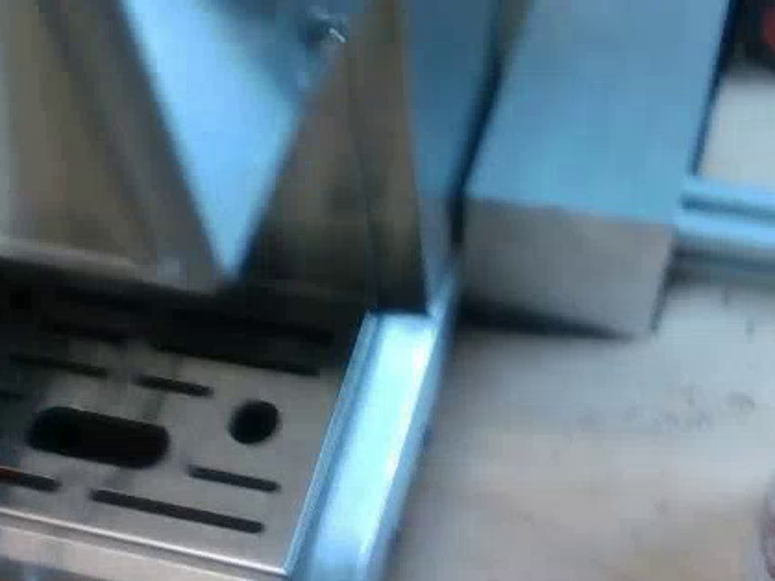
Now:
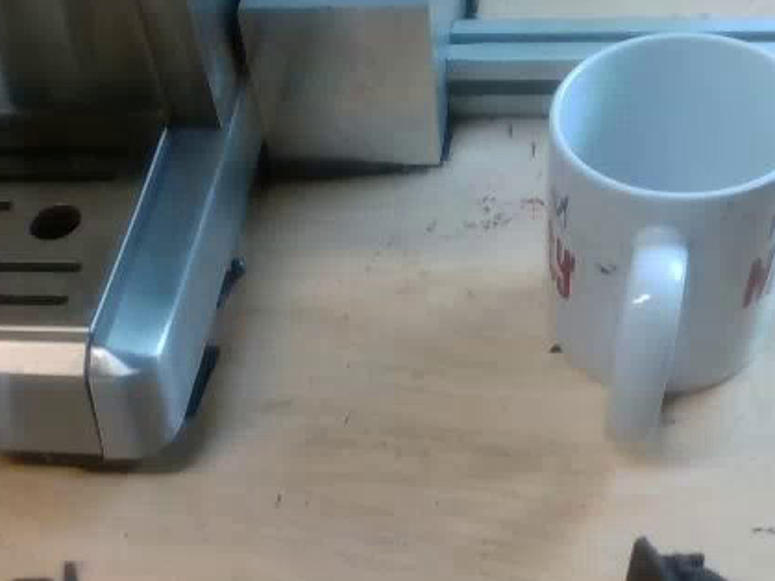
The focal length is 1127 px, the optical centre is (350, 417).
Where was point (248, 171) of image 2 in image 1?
[445, 340]
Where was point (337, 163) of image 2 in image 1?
[535, 317]
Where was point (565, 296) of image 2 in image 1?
[773, 577]
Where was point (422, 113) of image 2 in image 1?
[636, 293]
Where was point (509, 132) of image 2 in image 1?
[725, 299]
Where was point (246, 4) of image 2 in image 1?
[466, 184]
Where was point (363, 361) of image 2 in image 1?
[545, 575]
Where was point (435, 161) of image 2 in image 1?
[642, 330]
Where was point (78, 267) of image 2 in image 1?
[276, 486]
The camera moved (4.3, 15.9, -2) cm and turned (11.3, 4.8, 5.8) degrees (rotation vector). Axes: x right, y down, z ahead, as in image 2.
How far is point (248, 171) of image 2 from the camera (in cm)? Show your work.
Same point in image 1: (445, 340)
Lens distortion: small
Corrected for the turn = (445, 340) rotated by (-11.3, -4.8, -5.8) degrees = (353, 558)
Disparity in y = 558 − 171 = 387 px
Pixels from centre = 558 − 417 = 141 px
Depth = (focal length × move down − pixels from centre × move ahead) ÷ disparity = (1127 × 15.9 − 141 × (-2)) ÷ 387 = (17919.3 − (-282)) ÷ 387 = 18201.3 ÷ 387 = 47.0 cm
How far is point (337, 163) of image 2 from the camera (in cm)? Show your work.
Same point in image 1: (535, 317)
Lens distortion: small
Corrected for the turn = (535, 317) rotated by (-11.3, -4.8, -5.8) degrees = (439, 526)
Disparity in y = 526 − 163 = 363 px
Pixels from centre = 526 − 417 = 109 px
Depth = (focal length × move down − pixels from centre × move ahead) ÷ disparity = (1127 × 15.9 − 109 × (-2)) ÷ 363 = (17919.3 − (-218)) ÷ 363 = 18137.3 ÷ 363 = 50.0 cm
